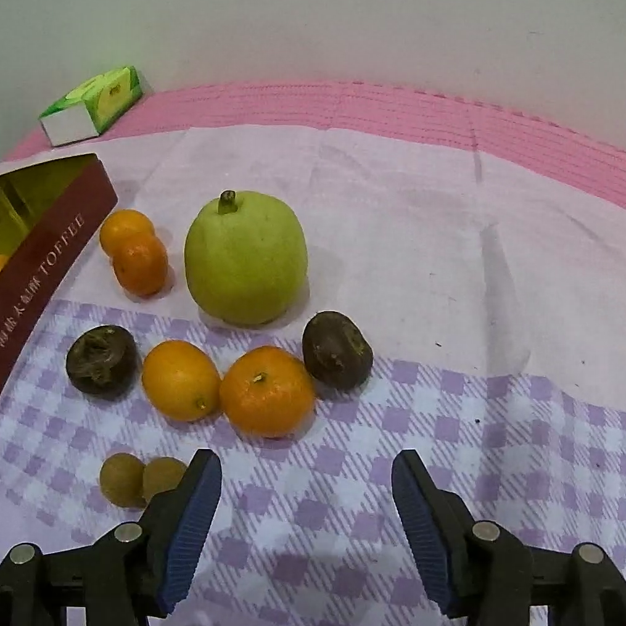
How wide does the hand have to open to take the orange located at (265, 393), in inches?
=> 1.5 inches.
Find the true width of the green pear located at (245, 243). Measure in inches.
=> 2.4 inches.
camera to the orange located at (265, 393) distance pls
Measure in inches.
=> 5.9 inches.
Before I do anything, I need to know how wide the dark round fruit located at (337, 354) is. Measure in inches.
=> 1.4 inches.
